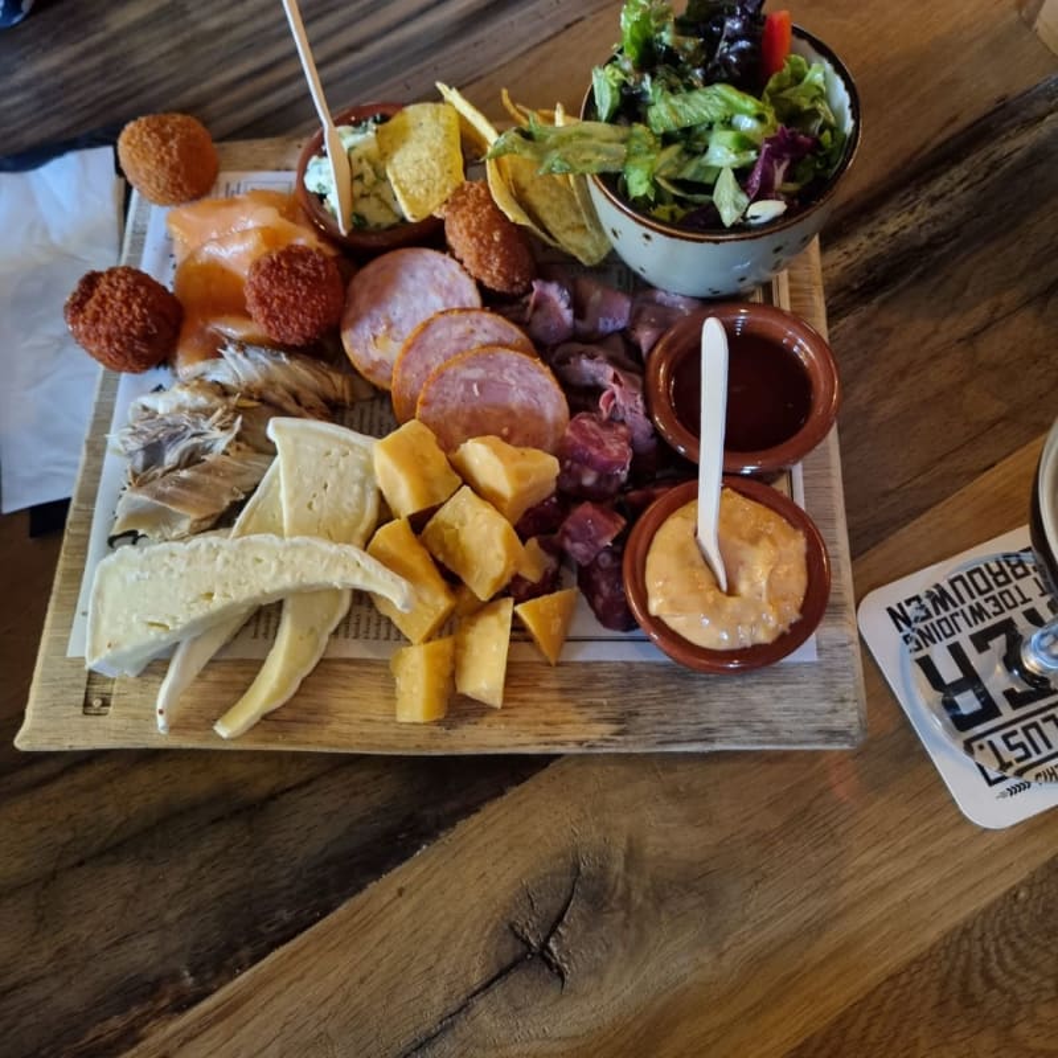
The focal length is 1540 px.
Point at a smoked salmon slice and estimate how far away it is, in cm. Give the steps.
Pixel: (228, 265)
Edge pixels: (176, 372), (265, 191)
Size in the image = sqrt((265 - 176)**2 + (372 - 191)**2) = 202 px
Physical size ~ 8.7 cm
Depth = focal length * physical size / size in the image = 1540 * 8.7 / 202 = 66.3 cm
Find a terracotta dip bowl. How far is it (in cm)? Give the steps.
Pixel: (745, 652)
Edge pixels: (623, 570), (829, 594)
Size in the image = sqrt((829 - 623)**2 + (594 - 570)**2) = 207 px
Physical size ~ 7.9 cm
Depth = focal length * physical size / size in the image = 1540 * 7.9 / 207 = 58.8 cm
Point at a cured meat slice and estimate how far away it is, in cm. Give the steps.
Pixel: (495, 400)
Edge pixels: (421, 394), (568, 406)
Size in the image = sqrt((568 - 421)**2 + (406 - 394)**2) = 147 px
Physical size ~ 6.0 cm
Depth = focal length * physical size / size in the image = 1540 * 6.0 / 147 = 62.9 cm
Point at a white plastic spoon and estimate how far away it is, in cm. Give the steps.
Pixel: (712, 443)
Edge pixels: (714, 316), (720, 589)
Size in the image = sqrt((720 - 714)**2 + (589 - 316)**2) = 273 px
Physical size ~ 10.2 cm
Depth = focal length * physical size / size in the image = 1540 * 10.2 / 273 = 57.5 cm
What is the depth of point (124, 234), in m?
0.71
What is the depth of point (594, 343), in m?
0.66
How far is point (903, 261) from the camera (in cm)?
69.5
